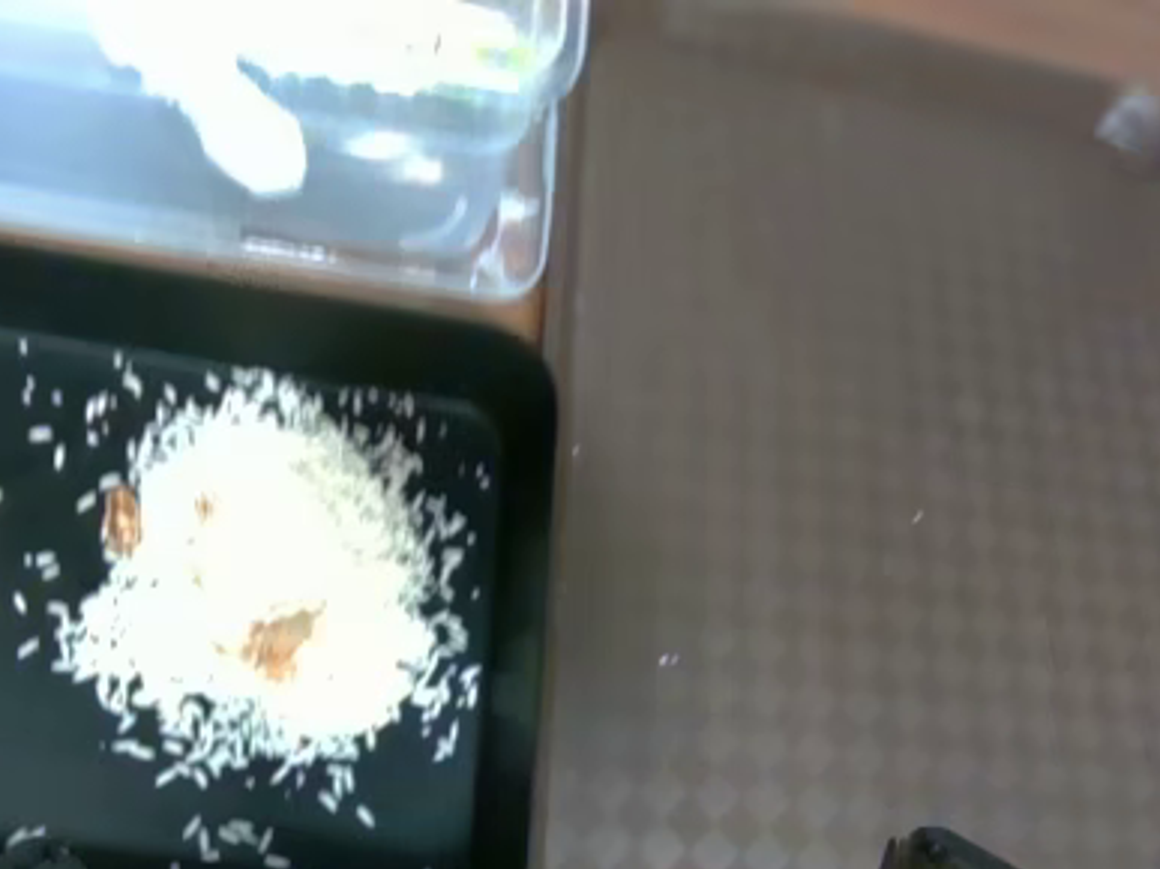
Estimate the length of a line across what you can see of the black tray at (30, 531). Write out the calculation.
Real size: about 17.4 cm
Opposite edges: (6, 835), (53, 255)
Size in the image = sqrt((53 - 6)^2 + (835 - 255)^2) = 582 px
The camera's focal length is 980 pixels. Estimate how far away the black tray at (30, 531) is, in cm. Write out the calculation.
Distance = focal length * real size / size in the image = 980 * 17.4 / 582 = 29.3 cm
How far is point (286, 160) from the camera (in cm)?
31.6
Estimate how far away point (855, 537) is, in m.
0.356
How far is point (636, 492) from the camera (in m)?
0.345
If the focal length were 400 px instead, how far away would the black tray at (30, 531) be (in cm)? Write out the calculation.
Distance = focal length * real size / size in the image = 400 * 17.4 / 582 = 12.0 cm
